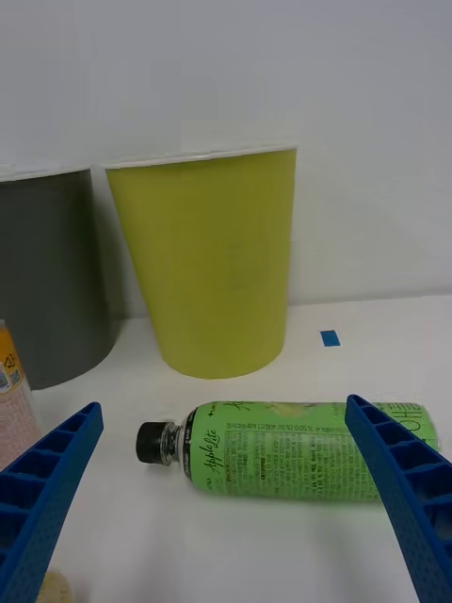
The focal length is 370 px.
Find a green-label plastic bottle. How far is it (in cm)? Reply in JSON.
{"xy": [301, 449], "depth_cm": 23.7}
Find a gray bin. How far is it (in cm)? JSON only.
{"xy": [48, 274], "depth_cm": 37.9}
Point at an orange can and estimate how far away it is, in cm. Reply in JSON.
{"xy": [14, 400], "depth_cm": 27.2}
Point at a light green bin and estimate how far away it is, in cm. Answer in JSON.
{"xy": [215, 268], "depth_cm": 34.5}
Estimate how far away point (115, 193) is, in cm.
34.8
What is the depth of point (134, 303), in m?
0.562
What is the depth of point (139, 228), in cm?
34.4
